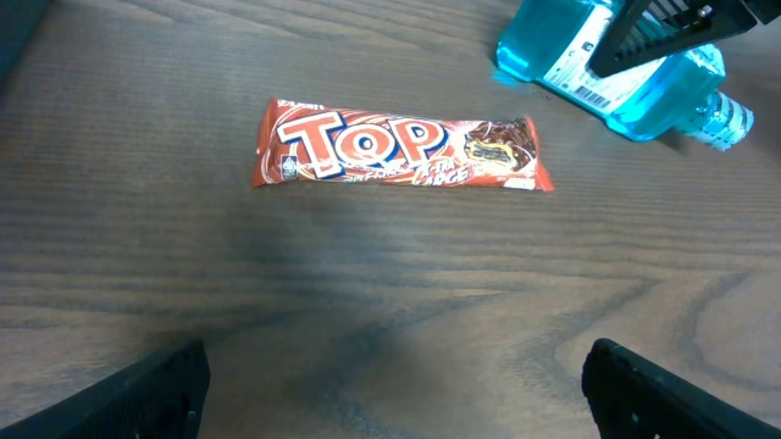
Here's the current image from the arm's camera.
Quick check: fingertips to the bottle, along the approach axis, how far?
Approximately 212 mm.
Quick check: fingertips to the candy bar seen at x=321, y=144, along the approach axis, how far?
Approximately 132 mm.
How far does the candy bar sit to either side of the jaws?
37 mm left.
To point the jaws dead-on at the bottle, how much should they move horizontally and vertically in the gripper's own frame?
186 mm right, 29 mm up.
